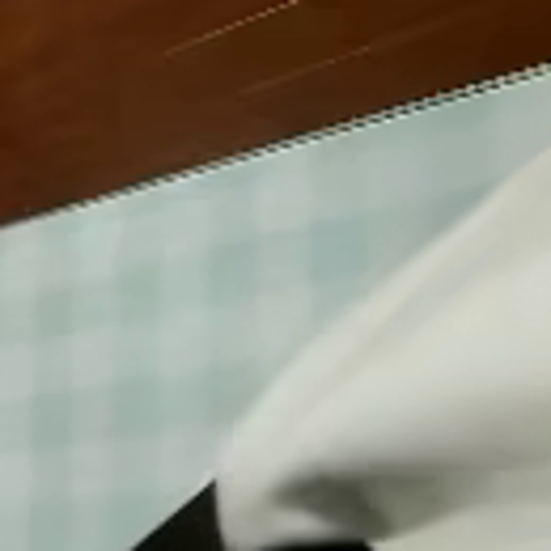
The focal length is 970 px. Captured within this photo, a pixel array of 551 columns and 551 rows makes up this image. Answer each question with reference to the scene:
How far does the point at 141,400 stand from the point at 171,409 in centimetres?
2.7

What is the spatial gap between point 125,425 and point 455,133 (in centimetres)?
29.7

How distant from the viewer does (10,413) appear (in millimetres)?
732

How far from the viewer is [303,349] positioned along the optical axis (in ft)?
2.015

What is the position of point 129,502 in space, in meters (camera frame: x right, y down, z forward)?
(-0.100, 0.156, 0.657)

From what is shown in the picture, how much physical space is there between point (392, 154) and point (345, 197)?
1.55 inches

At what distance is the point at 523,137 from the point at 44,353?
38.0 centimetres

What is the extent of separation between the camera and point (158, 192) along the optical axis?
705 mm

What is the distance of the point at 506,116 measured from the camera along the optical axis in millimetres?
581

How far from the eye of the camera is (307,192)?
64.0cm

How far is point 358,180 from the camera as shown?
623 millimetres

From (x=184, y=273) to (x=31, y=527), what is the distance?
8.59 inches

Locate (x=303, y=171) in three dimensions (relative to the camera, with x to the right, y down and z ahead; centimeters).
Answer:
(1.8, -6.8, 64.6)

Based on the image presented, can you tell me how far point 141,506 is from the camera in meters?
0.651

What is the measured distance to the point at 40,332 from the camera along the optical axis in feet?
2.413

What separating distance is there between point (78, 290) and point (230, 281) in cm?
13.7

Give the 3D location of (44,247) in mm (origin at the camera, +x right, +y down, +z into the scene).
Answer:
(-180, -21, 752)

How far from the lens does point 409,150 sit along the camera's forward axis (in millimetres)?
609
